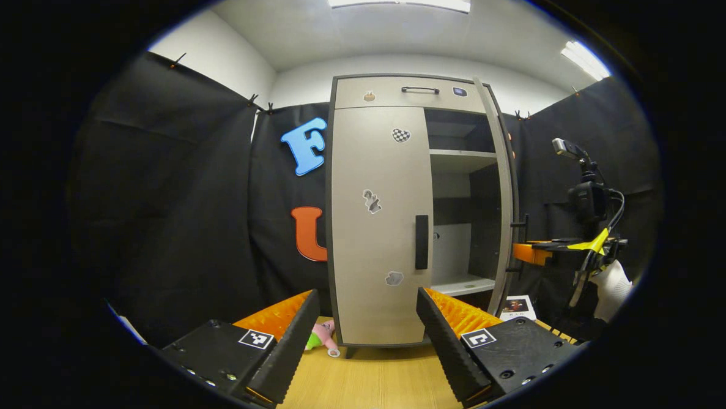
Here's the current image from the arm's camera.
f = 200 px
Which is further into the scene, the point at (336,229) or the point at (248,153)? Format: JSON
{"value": "point at (248,153)"}
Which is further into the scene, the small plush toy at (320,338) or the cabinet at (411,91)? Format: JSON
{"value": "small plush toy"}
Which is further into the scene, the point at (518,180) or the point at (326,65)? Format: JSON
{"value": "point at (326,65)"}
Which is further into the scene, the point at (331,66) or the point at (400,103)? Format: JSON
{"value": "point at (331,66)"}
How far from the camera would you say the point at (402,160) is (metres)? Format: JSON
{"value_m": 0.460}
